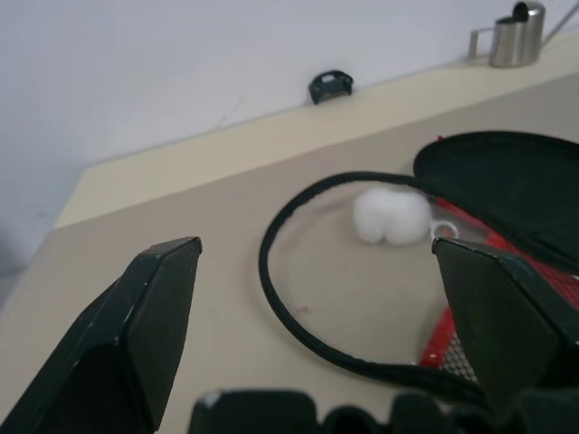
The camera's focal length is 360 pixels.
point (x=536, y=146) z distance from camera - 36.7 centimetres.
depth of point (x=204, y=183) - 50.0 centimetres.
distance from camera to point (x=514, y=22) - 54.7 centimetres.
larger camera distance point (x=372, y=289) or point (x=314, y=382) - Point (x=372, y=289).
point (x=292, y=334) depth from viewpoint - 25.3 centimetres.
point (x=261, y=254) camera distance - 30.1 centimetres.
